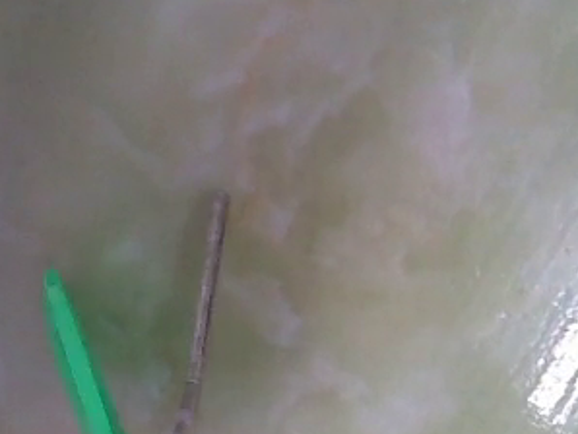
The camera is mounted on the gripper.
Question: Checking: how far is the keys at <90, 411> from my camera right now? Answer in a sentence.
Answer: The estimated depth of the keys at <90, 411> from the camera is 0.121 meters.

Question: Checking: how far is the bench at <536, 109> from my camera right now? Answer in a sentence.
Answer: The estimated depth of the bench at <536, 109> from the camera is 0.108 meters.

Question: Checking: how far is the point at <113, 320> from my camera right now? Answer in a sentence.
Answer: The estimated depth of the point at <113, 320> from the camera is 0.124 meters.

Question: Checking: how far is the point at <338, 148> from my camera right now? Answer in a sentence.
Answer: The estimated depth of the point at <338, 148> from the camera is 0.112 meters.

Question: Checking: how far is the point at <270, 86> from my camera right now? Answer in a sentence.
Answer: The estimated depth of the point at <270, 86> from the camera is 0.111 meters.

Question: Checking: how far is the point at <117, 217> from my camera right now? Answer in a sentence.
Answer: The estimated depth of the point at <117, 217> from the camera is 0.119 meters.

